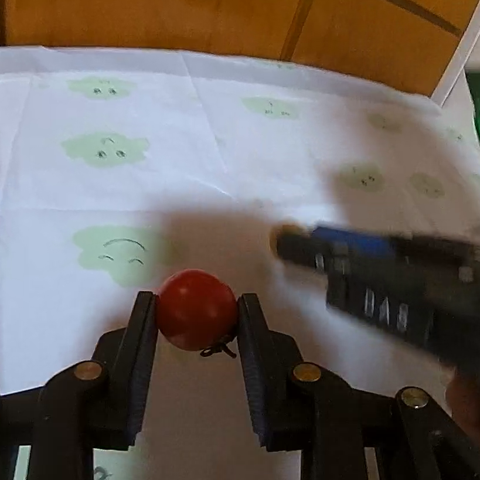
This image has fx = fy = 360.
Input: How far should the jaws open to grab the red tomato at column 196, row 310 in inches? Digits only.
Output: 1.0
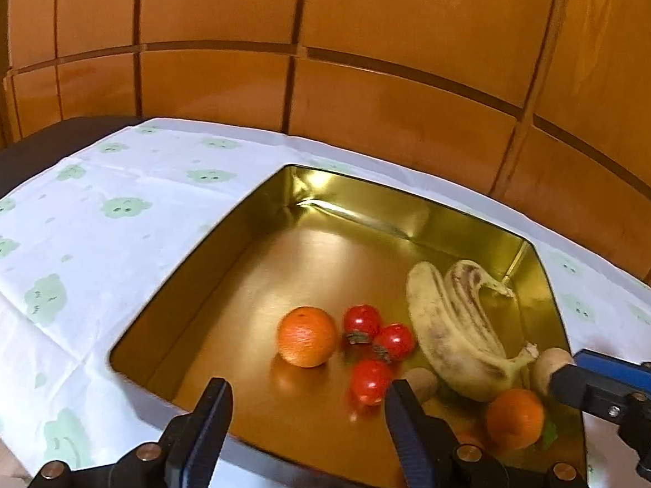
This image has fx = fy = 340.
Input: How far should the jaws open to grab the orange fruit at column 308, row 338 in inches? Digits only.
Output: 1.5
